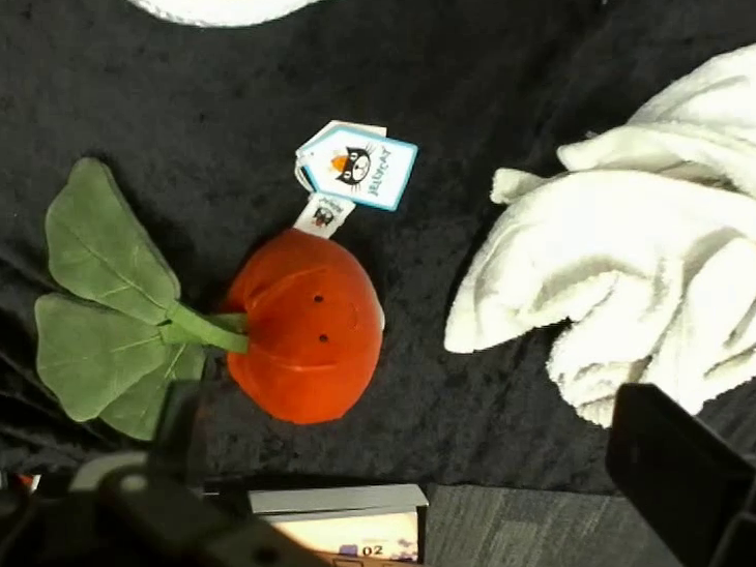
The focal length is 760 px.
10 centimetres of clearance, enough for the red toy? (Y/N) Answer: Y
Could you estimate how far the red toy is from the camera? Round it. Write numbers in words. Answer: thirty-two centimetres
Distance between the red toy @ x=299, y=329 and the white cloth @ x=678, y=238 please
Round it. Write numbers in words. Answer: sixteen centimetres
